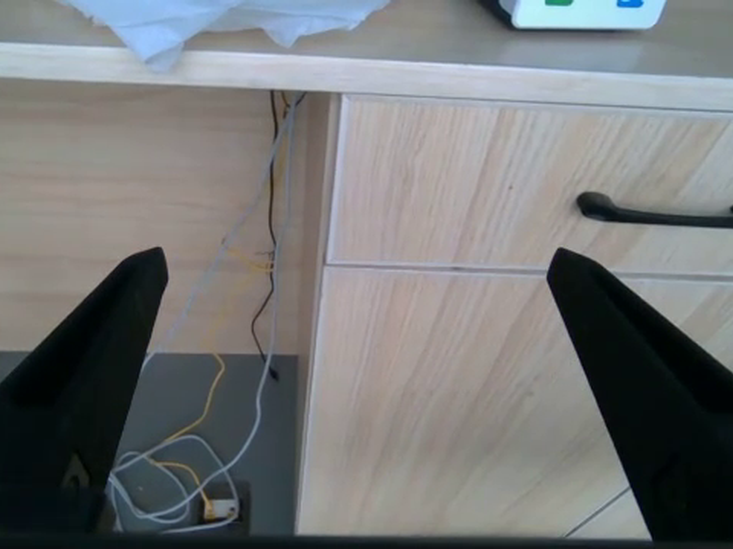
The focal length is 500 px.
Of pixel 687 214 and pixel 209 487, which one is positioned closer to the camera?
pixel 687 214

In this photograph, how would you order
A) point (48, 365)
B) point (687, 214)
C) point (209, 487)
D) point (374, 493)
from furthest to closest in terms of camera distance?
point (209, 487)
point (374, 493)
point (687, 214)
point (48, 365)

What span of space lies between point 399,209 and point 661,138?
15.2cm

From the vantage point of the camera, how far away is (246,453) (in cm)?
109.2

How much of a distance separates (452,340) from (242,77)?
27.5 centimetres

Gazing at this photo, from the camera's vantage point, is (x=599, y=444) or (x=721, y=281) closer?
(x=721, y=281)

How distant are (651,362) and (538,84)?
0.707ft

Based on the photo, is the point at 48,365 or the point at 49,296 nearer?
the point at 48,365

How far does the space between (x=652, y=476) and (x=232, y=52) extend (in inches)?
9.30

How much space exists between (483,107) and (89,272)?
0.980m

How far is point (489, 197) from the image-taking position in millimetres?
327

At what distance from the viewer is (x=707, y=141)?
31.3 centimetres

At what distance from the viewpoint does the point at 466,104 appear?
280 millimetres

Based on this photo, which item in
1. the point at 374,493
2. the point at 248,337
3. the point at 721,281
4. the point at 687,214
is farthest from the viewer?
the point at 248,337

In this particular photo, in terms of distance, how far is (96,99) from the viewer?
2.531 ft

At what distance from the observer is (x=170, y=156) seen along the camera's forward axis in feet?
2.788

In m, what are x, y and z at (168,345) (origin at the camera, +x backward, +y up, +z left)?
(-1.211, -0.174, 0.475)

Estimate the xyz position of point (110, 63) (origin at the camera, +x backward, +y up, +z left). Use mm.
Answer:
(-246, 103, 125)

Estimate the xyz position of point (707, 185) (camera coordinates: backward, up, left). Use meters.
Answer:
(-0.336, 0.055, -0.209)

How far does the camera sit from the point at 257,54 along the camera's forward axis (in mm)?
246

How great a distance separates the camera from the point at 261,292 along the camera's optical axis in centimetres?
109.2

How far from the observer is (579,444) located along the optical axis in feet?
1.989

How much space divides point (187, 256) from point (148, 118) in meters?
0.303
